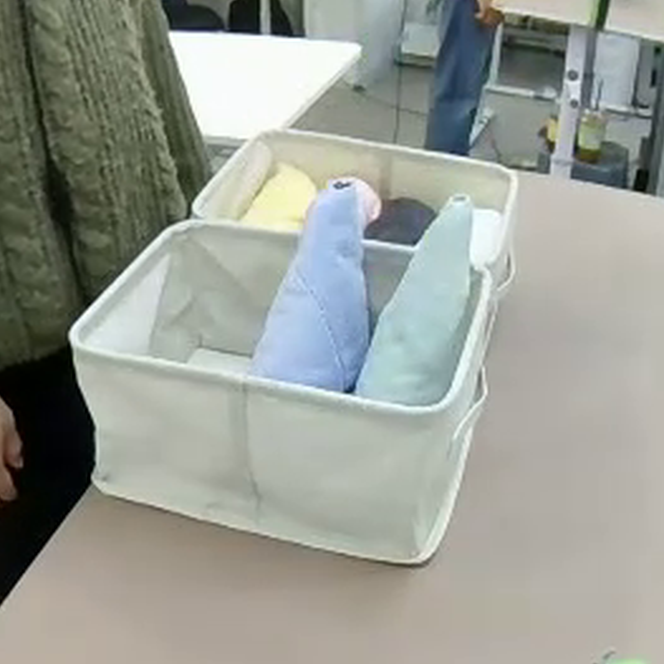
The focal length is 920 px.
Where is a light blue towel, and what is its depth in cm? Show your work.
Pixel: (316, 329)
Endpoints: (288, 274), (366, 302)
Span in the image = √((366 − 288)² + (302 − 274)²) = 83 px
True span ≈ 6.4 cm
Distance from the camera = focal length × true span ÷ span in the image = 920 × 6.4 ÷ 83 = 70.9 cm
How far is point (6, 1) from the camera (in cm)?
64.9
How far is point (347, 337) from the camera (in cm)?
68.2
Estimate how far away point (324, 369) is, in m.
0.66
